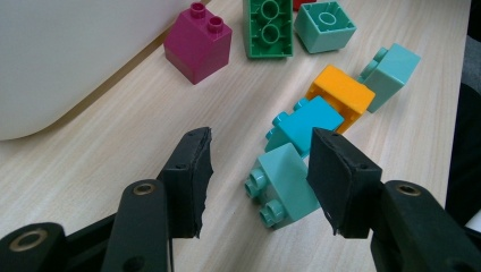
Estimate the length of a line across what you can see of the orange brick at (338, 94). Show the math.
Real size ≈ 3.2 cm
Edges: (318, 75), (359, 115)
Apparent size = sqrt((359 - 318)^2 + (115 - 75)^2) = 57 px
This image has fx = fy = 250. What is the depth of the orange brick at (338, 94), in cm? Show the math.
Distance = focal length * real size / apparent size = 250 * 3.2 / 57 = 14.0 cm
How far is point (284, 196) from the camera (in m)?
0.106
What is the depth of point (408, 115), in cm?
17.5
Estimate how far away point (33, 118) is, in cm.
11.9
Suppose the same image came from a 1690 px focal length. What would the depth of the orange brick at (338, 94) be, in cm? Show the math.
Distance = focal length * real size / apparent size = 1690 * 3.2 / 57 = 94.9 cm
